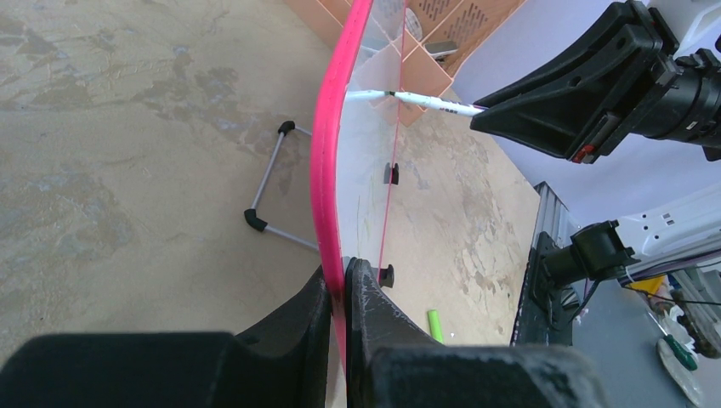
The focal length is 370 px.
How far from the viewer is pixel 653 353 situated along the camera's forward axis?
818mm

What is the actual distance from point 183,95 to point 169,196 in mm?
121

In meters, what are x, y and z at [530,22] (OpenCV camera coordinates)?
(0.336, -0.379, 0.741)

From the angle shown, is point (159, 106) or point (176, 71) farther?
point (176, 71)

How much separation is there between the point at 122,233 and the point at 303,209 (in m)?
0.172

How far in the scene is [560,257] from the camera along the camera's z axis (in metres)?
0.643

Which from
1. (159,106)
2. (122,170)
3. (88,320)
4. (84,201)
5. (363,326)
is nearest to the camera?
(363,326)

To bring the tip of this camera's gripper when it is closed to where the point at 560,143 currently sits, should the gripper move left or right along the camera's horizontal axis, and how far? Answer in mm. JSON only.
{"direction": "right", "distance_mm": 163}

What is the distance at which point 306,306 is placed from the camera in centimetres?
9.9

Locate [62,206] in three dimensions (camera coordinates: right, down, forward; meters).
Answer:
(-0.221, -0.001, 0.263)

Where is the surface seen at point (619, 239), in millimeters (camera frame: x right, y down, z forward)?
(393, 49, 560)

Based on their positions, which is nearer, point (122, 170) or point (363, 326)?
point (363, 326)

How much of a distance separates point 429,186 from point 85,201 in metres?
0.442

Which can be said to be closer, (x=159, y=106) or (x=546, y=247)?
(x=159, y=106)

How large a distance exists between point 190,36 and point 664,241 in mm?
683

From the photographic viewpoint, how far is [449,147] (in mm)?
686

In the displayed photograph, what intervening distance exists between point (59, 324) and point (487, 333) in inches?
18.23

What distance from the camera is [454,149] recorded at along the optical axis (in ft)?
2.287

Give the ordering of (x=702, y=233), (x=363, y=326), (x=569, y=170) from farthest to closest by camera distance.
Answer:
(x=569, y=170) → (x=702, y=233) → (x=363, y=326)

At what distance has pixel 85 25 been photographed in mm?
341

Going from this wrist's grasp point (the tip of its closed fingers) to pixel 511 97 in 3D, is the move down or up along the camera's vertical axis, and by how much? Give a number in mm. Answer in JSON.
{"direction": "up", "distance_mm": 113}

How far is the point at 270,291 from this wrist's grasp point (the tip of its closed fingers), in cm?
20.8

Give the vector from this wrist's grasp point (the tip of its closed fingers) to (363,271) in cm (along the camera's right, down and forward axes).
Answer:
(0.7, -0.2, -1.8)

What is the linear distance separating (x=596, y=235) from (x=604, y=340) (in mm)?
256

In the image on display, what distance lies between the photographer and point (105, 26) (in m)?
0.353

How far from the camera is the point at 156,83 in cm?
35.9

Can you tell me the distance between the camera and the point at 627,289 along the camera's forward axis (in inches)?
35.75
